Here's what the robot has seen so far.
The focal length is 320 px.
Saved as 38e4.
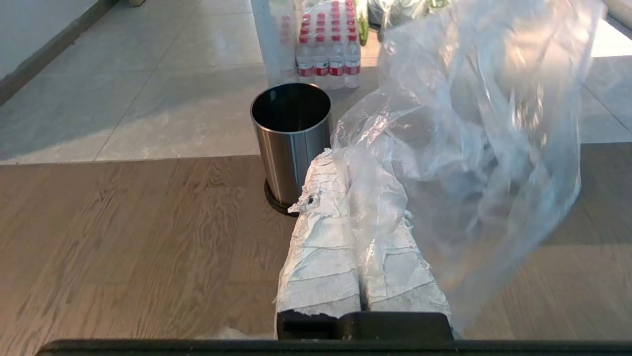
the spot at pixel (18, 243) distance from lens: 89 centimeters
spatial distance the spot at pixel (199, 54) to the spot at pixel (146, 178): 81 centimeters
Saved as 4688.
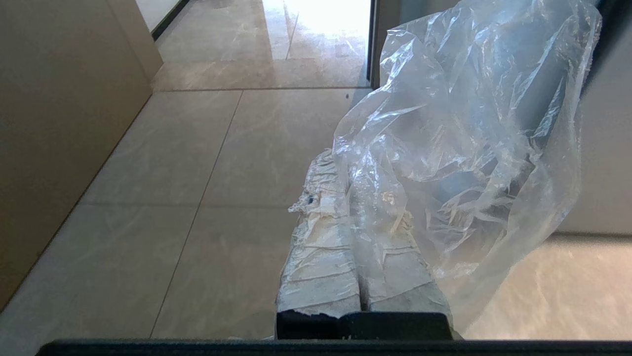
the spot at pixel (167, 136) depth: 118 centimeters
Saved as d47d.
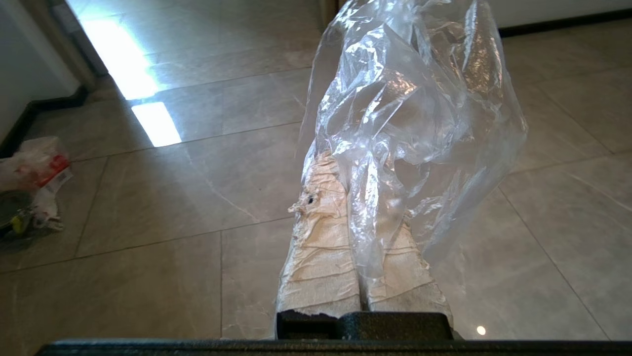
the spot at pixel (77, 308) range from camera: 77 centimeters
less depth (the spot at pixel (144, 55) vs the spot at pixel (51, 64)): the spot at pixel (51, 64)
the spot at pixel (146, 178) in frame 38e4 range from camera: 103 centimeters
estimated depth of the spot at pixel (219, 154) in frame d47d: 109 centimeters
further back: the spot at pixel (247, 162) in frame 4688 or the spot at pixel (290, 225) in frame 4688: the spot at pixel (247, 162) in frame 4688
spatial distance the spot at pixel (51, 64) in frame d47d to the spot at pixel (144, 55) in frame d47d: 44 centimeters
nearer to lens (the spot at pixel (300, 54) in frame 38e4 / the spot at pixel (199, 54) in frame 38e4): the spot at pixel (300, 54) in frame 38e4
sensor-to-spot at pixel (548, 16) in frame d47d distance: 146 centimeters
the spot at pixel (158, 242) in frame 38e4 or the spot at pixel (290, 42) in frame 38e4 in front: the spot at pixel (158, 242) in frame 38e4
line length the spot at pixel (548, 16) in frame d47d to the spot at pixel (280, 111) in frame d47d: 132 centimeters
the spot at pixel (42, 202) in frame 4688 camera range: 87 centimeters
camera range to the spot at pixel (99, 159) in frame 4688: 107 centimeters
